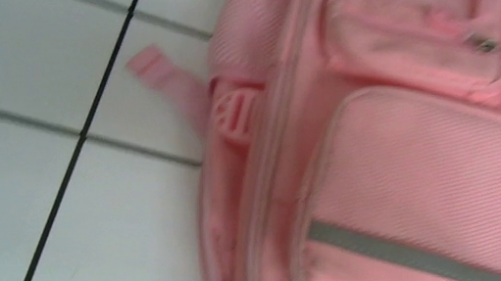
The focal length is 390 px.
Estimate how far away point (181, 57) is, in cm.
28.0
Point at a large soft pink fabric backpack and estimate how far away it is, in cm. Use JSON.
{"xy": [411, 184], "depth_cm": 19.5}
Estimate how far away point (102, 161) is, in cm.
24.7
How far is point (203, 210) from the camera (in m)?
0.224
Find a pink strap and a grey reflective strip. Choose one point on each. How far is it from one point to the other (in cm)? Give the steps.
Pink strap: at (149, 65), depth ≈ 27.1 cm
Grey reflective strip: at (368, 246), depth ≈ 18.0 cm
Gap in the image plane ≈ 18.0 cm
Depth gap = 27.1 - 18.0 = 9.1 cm
Total distance = √(gap in the image plane² + depth gap²) = √(18.0² + 9.1²) = 20.2 cm
